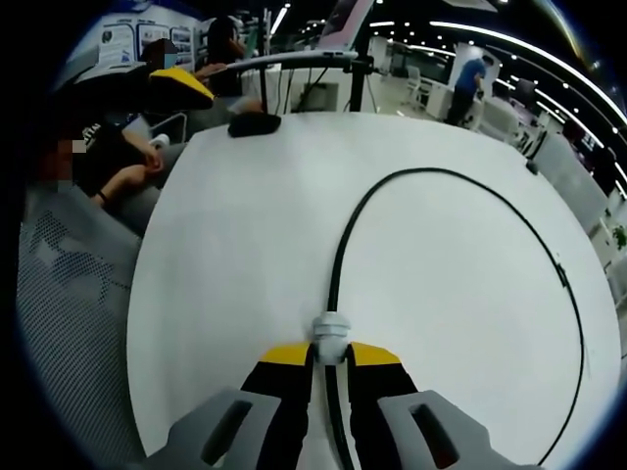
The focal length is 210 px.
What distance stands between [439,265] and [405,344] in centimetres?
8.5

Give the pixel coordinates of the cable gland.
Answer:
(330, 332)

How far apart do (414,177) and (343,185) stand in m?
0.11

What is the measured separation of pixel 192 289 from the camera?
14.8 centimetres

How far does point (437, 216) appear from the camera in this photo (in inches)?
8.50

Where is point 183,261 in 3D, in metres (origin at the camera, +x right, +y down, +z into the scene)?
(-0.130, 0.016, 0.163)

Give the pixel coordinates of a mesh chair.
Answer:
(68,294)

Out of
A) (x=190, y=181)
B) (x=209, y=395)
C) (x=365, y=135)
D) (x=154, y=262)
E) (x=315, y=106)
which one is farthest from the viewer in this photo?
(x=315, y=106)

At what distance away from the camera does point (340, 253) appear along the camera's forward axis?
0.552ft

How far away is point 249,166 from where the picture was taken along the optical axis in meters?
0.26

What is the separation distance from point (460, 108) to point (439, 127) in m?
3.13

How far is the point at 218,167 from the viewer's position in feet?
0.84

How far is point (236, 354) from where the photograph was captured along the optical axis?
0.12m

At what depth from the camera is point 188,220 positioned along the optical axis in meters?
0.19

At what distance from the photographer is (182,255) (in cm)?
16.8

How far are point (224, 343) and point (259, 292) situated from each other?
48 millimetres

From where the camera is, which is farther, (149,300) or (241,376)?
(149,300)

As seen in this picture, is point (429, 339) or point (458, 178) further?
point (458, 178)

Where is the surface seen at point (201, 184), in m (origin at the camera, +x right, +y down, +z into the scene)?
(-0.159, -0.079, 0.232)
